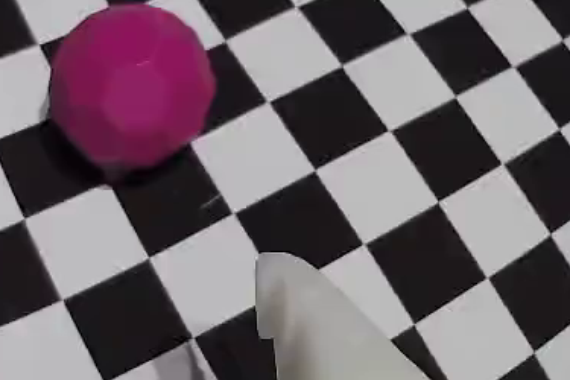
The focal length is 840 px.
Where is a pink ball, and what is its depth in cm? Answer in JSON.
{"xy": [131, 84], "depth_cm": 15.7}
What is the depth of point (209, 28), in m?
0.200
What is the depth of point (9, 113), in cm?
18.8
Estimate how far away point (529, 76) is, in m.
0.191
